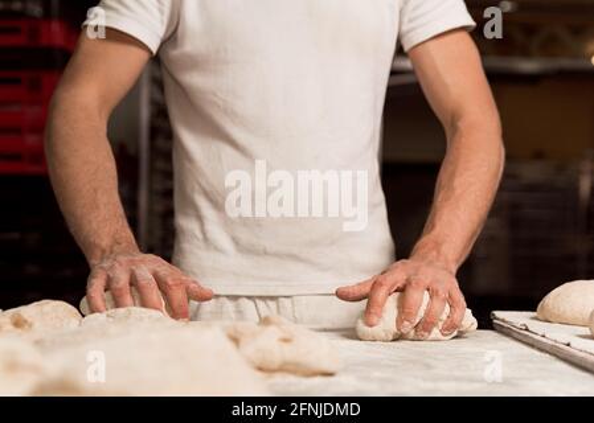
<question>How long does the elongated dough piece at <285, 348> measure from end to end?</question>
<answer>0.16 m</answer>
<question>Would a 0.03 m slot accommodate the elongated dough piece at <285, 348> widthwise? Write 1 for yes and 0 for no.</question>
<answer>0</answer>
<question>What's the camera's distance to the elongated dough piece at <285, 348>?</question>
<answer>1.74 m</answer>
